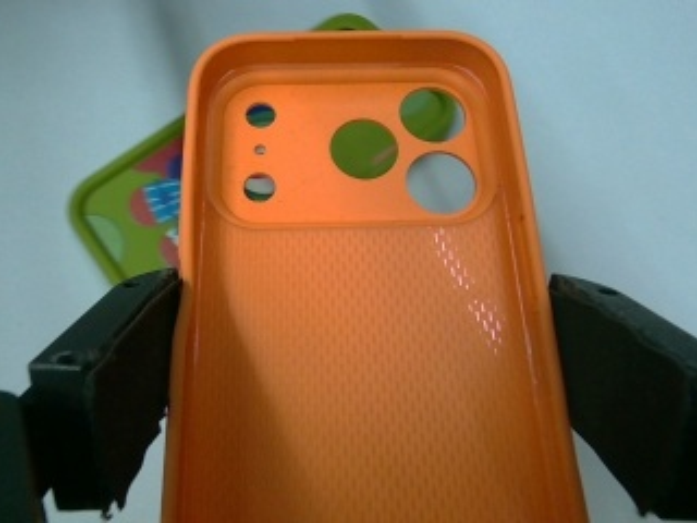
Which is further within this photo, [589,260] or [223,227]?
[589,260]

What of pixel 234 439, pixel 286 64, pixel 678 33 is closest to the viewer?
pixel 234 439

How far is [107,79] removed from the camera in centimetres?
20.5

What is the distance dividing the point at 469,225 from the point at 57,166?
174mm

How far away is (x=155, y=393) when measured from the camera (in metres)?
0.074

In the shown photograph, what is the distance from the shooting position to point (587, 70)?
21.6cm

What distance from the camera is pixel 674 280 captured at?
18.2 cm

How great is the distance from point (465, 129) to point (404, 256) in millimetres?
32

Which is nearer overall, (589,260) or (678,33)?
(589,260)

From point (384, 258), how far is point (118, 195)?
134 mm

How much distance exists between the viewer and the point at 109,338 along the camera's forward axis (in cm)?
6.1

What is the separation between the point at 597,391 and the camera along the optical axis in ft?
0.249

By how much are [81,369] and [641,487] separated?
0.075m

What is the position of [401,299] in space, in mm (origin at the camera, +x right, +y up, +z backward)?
(10, -7, -91)

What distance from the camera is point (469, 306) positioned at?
0.091 m

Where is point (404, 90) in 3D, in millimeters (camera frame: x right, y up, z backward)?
(12, 38, -106)

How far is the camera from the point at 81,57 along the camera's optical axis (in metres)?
0.209

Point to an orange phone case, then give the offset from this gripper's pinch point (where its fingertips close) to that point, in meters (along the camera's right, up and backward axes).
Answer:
[364,295], offset (0.003, 0.000, 0.022)
